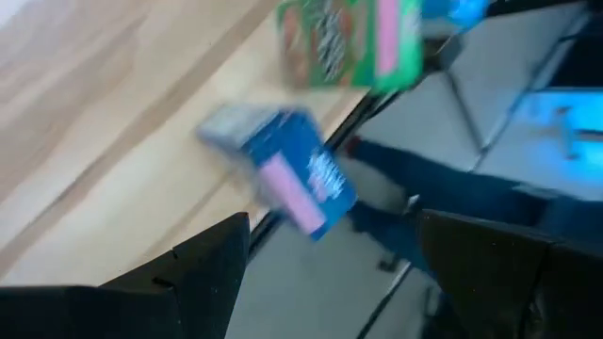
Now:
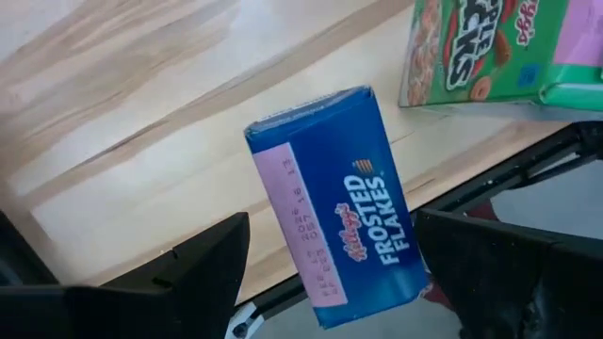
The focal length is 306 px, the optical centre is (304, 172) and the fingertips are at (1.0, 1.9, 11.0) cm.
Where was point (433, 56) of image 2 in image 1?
[303, 55]
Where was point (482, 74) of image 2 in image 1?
[344, 71]
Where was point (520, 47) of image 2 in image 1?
[360, 58]
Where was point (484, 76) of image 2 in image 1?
[345, 72]
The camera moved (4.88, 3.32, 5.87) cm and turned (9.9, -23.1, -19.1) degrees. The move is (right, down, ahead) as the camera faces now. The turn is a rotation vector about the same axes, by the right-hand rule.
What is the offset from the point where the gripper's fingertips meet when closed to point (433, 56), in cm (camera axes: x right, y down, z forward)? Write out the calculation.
Match in image 1: (303, 55)
Lens distortion: small
Corrected for the turn = (303, 55) rotated by (-9.9, 23.1, 19.1) degrees = (461, 131)
Parallax in y = 131 - 56 = 75 px
Pixels from centre = 131 - 172 = -41 px
Depth = (focal length * move down - pixels from centre * move ahead) / parallax = (306 * 3.32 - (-41) * 5.87) / 75 = (1015.92 - (-240.67)) / 75 = 1256.59 / 75 = 16.8 cm
Right of the camera = (x - centre x) * depth / focal length = (433 - 304) * 16.8 / 306 = 7.1 cm
Down from the camera = (y - centre y) * depth / focal length = (56 - 172) * 16.8 / 306 = -6.4 cm
From the fingertips = (right, down, depth) - fingertips = (7.1, -6.4, 16.8) - (1.0, 1.9, 11.0) = (6.1, -8.3, 5.8) cm
Between the fingers? no
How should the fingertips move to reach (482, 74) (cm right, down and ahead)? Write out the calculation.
Match in image 1: (344, 71)
Lens distortion: small
Corrected for the turn = (344, 71) rotated by (-9.9, 23.1, 19.1) degrees = (506, 158)
Parallax in y = 158 - 74 = 84 px
Pixels from centre = 158 - 172 = -14 px
Depth = (focal length * move down - pixels from centre * move ahead) / parallax = (306 * 3.32 - (-14) * 5.87) / 84 = (1015.92 - (-82.18)) / 84 = 1098.1 / 84 = 13.1 cm
Right of the camera = (x - centre x) * depth / focal length = (482 - 304) * 13.1 / 306 = 7.6 cm
Down from the camera = (y - centre y) * depth / focal length = (74 - 172) * 13.1 / 306 = -4.2 cm
From the fingertips = (right, down, depth) - fingertips = (7.6, -4.2, 13.1) - (1.0, 1.9, 11.0) = (6.6, -6.1, 2.1) cm
Between the fingers? no
